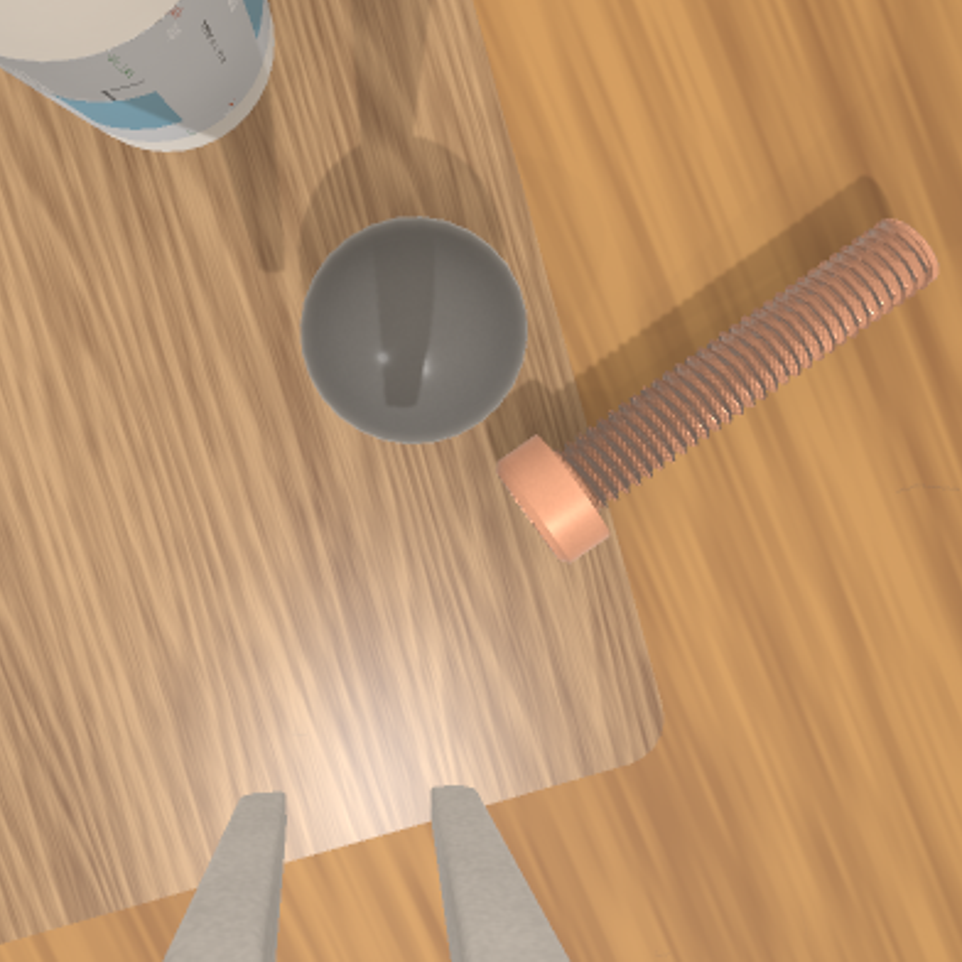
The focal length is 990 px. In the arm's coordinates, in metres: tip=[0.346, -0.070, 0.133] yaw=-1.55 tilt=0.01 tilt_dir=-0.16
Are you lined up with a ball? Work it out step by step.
Ball: pixel (413, 330)
Where the gripper would land: (350, 557)
Error right in the picture ≈ 0.011 m
Error up in the picture ≈ 0.051 m
Picture right, in the arm's axes = (cos(yaw), sin(yaw)) = (cos(-1.55), sin(-1.55)) = (0.021, -1.000)
Picture up, in the arm's axes = (-sin(yaw), cos(yaw)) = (1.000, 0.021)
Move = error right × picture right + error up × picture up = 0.011 × (0.021, -1.000) + 0.051 × (1.000, 0.021) = (0.051, -0.010) m
Goal = tip + move = (0.346, -0.070) + (0.051, -0.010) = (0.397, -0.080) m
Distance to move = √(0.051² + (-0.010)²) = 0.052 m
Lined up (within 0.02 m)? 0.052 ≥ 0.02, so no
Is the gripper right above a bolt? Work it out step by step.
Bolt: pixel (715, 386)
Where the gripper would land: (350, 557)
Error right in the picture ≈ 0.072 m
Error up in the picture ≈ 0.037 m
Picture right, in the arm's axes = (cos(yaw), sin(yaw)) = (cos(-1.55), sin(-1.55)) = (0.021, -1.000)
Picture up, in the arm's axes = (-sin(yaw), cos(yaw)) = (1.000, 0.021)
Move = error right × picture right + error up × picture up = 0.072 × (0.021, -1.000) + 0.037 × (1.000, 0.021) = (0.039, -0.071) m
Goal = tip + move = (0.346, -0.070) + (0.039, -0.071) = (0.385, -0.141) m
Distance to move = √(0.039² + (-0.071)²) = 0.081 m
Lined up (within 0.02 m)? 0.081 ≥ 0.02, so no
